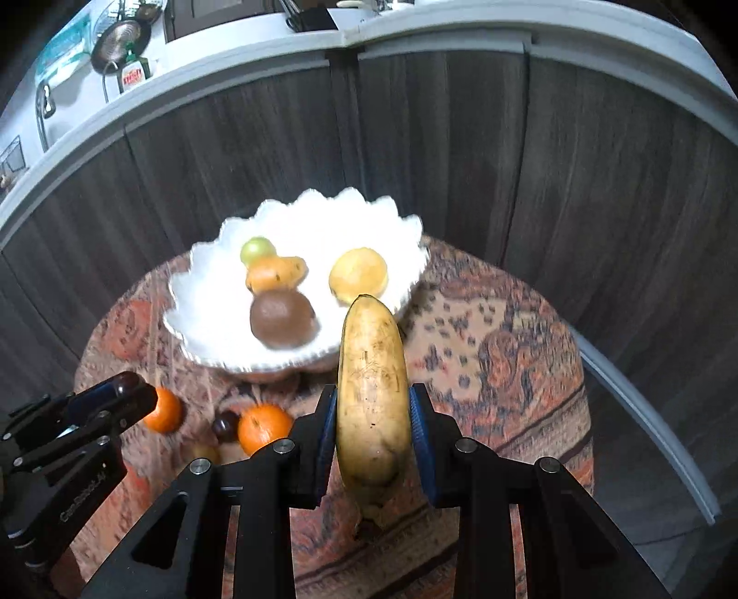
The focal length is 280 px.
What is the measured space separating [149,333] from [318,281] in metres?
0.25

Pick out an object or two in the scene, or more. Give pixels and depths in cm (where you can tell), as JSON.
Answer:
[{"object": "small tan fruit", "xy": [205, 453]}, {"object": "yellow banana", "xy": [372, 377], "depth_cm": 10.5}]

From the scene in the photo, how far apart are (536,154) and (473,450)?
31.4 centimetres

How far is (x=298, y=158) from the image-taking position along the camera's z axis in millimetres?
491

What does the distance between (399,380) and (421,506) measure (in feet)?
0.42

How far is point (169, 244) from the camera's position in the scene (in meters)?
0.44

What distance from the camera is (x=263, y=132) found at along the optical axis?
16.40 inches

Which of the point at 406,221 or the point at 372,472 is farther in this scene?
the point at 406,221

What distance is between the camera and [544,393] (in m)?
0.21

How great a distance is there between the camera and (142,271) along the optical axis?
1.422 ft

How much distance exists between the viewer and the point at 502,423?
0.659ft

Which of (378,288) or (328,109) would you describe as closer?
(378,288)

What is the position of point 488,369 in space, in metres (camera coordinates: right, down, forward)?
(0.102, 0.047, 0.236)

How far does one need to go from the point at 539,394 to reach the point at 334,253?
279mm

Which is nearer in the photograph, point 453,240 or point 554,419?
point 554,419

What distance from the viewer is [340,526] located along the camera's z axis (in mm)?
161

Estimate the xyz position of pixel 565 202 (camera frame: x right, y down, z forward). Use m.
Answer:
(0.209, -0.125, 0.240)

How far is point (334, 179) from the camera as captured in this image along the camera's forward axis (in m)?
0.56
